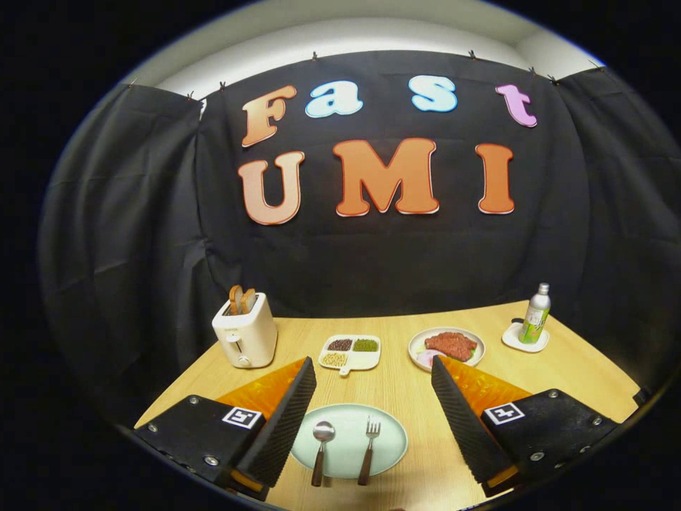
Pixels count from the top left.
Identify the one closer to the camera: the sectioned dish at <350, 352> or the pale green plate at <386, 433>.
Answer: the pale green plate
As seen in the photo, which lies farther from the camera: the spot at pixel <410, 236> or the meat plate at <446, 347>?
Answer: the spot at pixel <410, 236>
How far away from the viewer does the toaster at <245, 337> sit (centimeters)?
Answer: 48.5 centimeters
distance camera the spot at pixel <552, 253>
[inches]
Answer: 26.2 inches
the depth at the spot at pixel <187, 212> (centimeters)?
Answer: 88.4 centimeters
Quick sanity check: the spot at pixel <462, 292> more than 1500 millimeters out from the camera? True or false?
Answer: false
